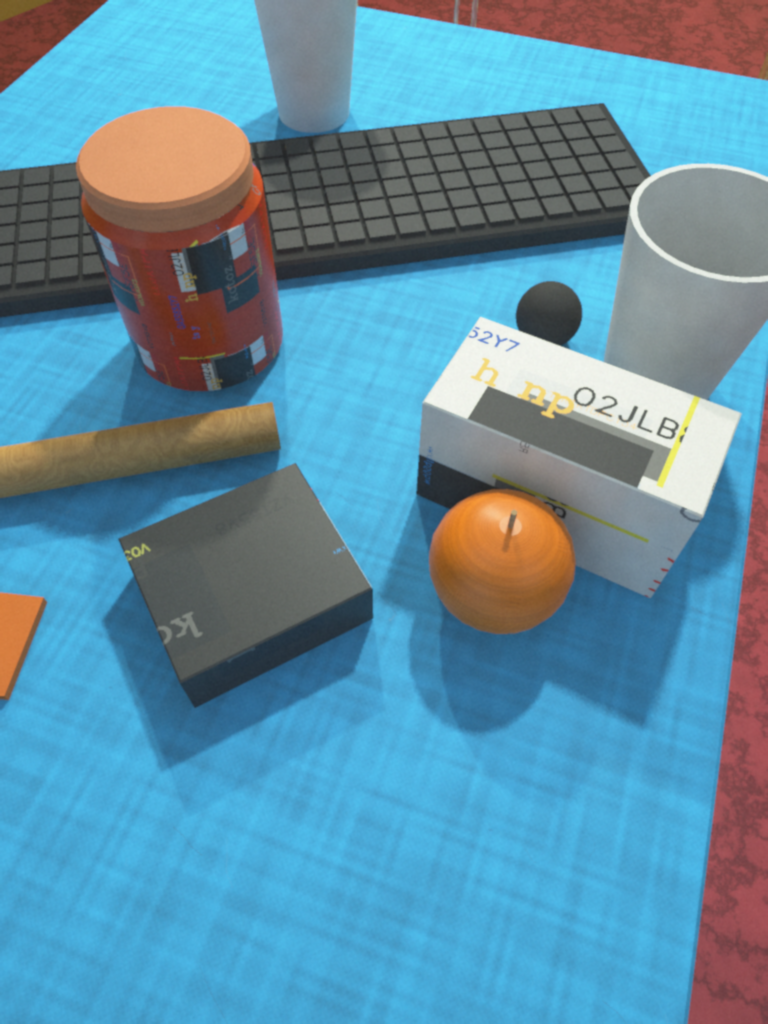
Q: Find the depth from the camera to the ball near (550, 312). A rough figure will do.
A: Around 417 millimeters.
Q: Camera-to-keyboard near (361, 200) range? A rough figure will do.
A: Around 494 millimeters.
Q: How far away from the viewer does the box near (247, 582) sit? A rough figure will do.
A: Around 328 millimeters.
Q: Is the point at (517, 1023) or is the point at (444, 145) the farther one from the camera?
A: The point at (444, 145).
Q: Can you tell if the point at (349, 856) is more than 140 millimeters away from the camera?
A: Yep.
